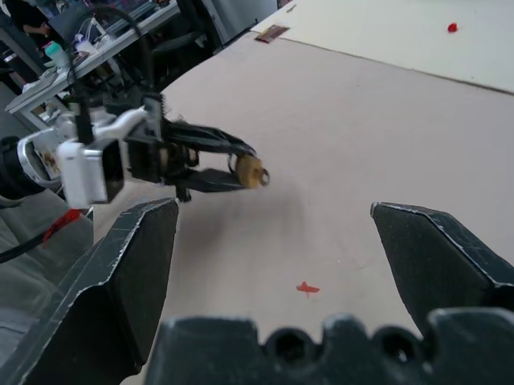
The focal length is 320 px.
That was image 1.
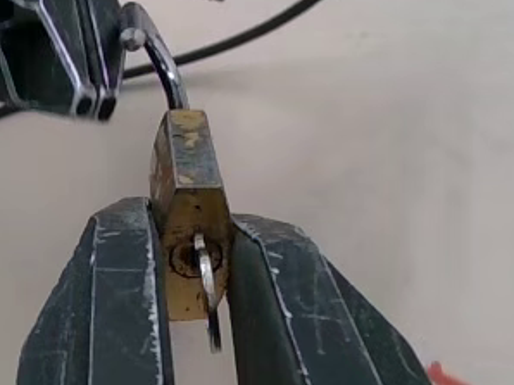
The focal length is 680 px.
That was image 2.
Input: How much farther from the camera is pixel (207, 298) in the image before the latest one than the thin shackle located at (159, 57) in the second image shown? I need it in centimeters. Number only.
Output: 10.5
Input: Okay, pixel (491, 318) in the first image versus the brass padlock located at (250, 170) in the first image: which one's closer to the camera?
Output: pixel (491, 318) in the first image
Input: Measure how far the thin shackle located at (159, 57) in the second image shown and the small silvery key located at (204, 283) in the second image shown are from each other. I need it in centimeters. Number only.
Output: 6.6
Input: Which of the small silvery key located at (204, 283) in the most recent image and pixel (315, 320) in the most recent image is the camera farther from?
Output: small silvery key located at (204, 283) in the most recent image
